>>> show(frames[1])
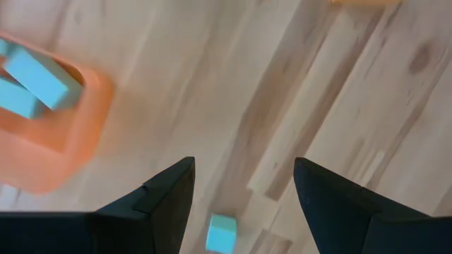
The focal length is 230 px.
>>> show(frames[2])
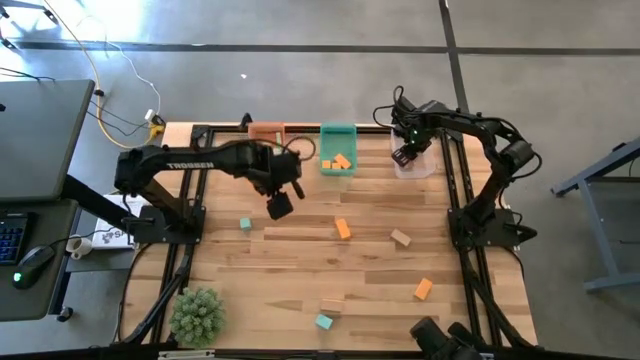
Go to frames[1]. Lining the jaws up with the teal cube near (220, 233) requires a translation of 0.018 m to the left and 0.144 m down.
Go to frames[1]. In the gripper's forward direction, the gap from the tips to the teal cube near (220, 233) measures 0.106 m.
